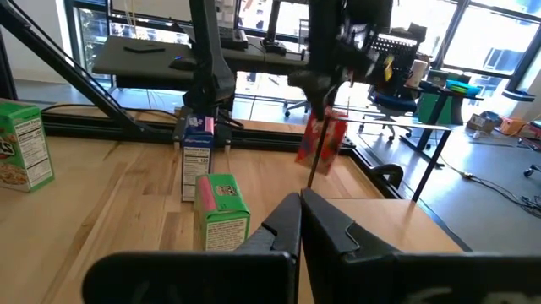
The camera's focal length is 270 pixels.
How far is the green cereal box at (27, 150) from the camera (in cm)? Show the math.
True size: about 12.2 cm
Edges: (27, 105), (27, 191)
Size in the image = 191 - 105 = 86 px
Depth = focal length * true size / size in the image = 270 * 12.2 / 86 = 38.3 cm
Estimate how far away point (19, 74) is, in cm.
293.9
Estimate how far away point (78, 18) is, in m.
3.050
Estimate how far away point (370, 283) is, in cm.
4.5
